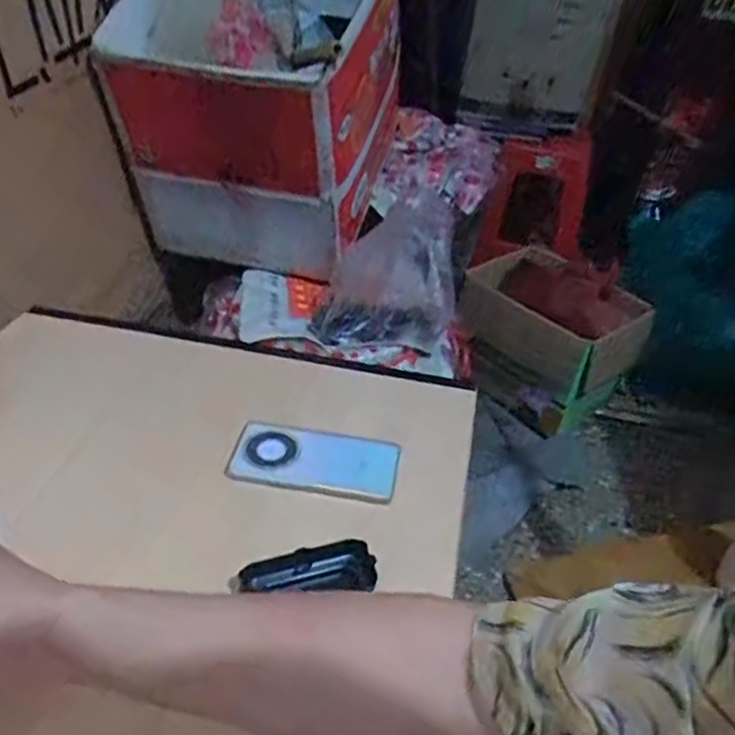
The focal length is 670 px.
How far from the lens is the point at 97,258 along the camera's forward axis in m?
1.10

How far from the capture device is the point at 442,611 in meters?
0.35

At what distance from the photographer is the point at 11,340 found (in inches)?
36.19

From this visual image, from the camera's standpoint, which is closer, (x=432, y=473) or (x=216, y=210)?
(x=432, y=473)

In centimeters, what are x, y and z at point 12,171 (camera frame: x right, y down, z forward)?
(-50.1, -27.7, 94.8)

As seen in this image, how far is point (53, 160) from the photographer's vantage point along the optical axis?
0.98 meters

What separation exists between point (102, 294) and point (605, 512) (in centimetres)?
123.5

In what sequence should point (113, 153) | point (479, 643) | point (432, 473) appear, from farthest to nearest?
point (113, 153) → point (432, 473) → point (479, 643)

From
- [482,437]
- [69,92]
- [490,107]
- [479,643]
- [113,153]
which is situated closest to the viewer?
[479,643]

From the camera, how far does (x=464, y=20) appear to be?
6.186ft

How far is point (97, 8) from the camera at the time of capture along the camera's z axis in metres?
1.03

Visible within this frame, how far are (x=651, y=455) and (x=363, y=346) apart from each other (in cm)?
97.0

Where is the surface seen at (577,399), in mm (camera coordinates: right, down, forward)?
(570, 88, 1821)

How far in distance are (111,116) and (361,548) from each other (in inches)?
34.21

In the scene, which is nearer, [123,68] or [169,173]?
[123,68]

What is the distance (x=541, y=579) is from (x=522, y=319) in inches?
35.56

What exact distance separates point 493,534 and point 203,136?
1.21 metres

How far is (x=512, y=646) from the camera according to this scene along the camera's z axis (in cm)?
32.7

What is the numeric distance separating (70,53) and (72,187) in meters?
0.19

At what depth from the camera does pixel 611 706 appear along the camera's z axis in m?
0.28

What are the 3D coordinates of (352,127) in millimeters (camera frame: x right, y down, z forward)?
(-23, -381, 1069)

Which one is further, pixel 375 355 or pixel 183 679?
pixel 375 355

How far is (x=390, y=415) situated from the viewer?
83.4 centimetres
